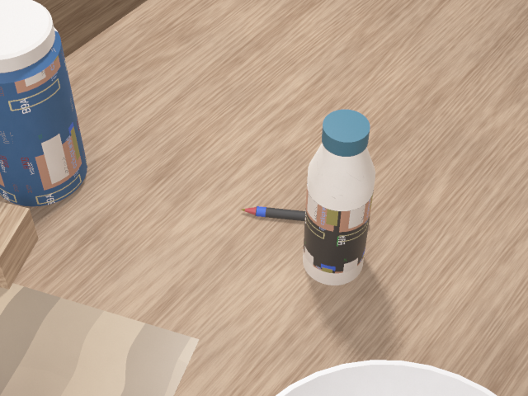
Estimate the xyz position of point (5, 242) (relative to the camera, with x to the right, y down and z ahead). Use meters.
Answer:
(-0.184, 0.032, 0.639)

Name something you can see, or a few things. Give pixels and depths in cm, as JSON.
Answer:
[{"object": "bottle", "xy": [338, 200], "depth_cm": 58.8}]

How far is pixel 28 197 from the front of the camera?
69.3 centimetres

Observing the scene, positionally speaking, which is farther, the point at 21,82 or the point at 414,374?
the point at 21,82

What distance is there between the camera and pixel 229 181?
0.727 metres

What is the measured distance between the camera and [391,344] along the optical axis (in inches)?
24.67

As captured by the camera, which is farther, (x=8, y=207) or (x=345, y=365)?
(x=8, y=207)

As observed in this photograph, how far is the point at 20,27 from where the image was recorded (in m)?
0.613

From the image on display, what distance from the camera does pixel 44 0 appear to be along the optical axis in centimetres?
237.3

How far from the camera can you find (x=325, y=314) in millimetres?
643

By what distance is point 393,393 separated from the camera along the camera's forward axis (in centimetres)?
54.5

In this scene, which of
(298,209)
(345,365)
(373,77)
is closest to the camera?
(345,365)

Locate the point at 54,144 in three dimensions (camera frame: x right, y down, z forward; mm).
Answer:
(-155, -39, 664)

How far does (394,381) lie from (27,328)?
0.263 m

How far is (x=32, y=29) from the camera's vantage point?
0.612m

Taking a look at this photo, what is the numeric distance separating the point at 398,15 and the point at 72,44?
1528 millimetres

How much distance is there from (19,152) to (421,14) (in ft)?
1.381

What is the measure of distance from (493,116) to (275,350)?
0.990ft
